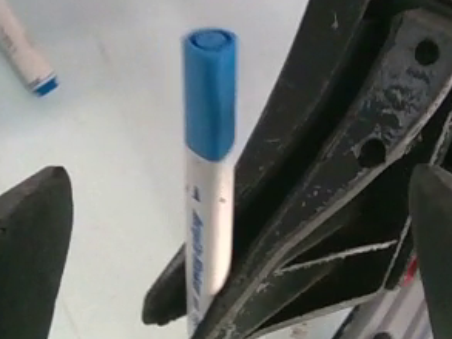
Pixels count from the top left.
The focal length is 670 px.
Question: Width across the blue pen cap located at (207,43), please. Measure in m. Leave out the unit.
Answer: 0.011

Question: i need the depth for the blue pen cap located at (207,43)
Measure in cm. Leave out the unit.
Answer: 14.4

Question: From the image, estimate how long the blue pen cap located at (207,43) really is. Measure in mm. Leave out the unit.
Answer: 31

